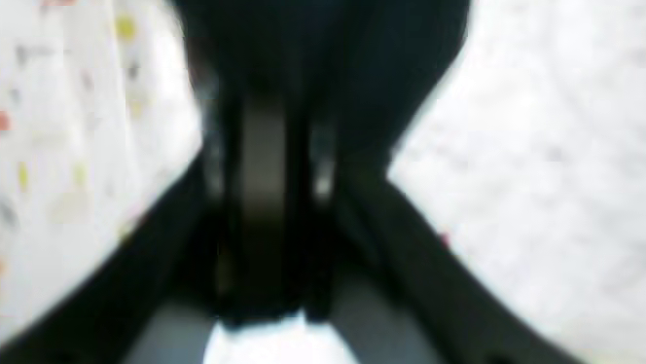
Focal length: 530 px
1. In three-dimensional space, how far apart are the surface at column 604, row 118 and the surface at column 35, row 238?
Best guess: 26.9 cm.
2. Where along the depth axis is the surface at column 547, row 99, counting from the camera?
26.6 cm, roughly.
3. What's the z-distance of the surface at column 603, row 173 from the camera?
27.2 cm.
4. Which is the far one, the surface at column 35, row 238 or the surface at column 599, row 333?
I think the surface at column 599, row 333.
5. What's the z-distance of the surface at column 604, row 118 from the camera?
Somewhere near 27.3 cm.
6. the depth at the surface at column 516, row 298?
Somewhere near 26.0 cm.
